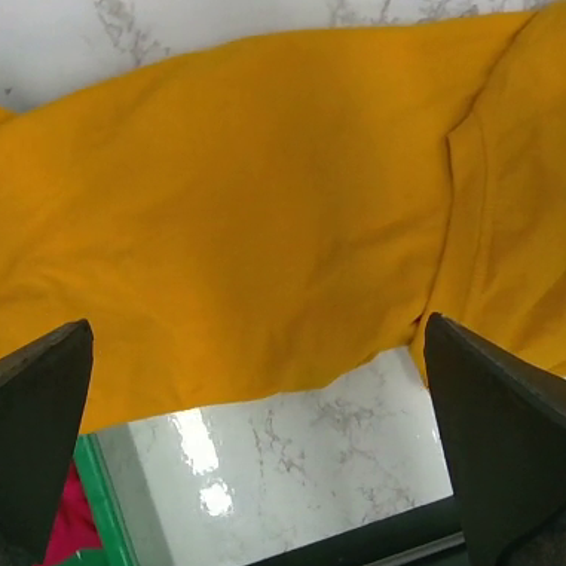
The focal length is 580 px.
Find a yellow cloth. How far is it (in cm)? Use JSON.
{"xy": [256, 210], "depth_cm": 35.4}
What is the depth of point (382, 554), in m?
0.390
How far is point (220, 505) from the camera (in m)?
0.372
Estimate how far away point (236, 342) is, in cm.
35.4
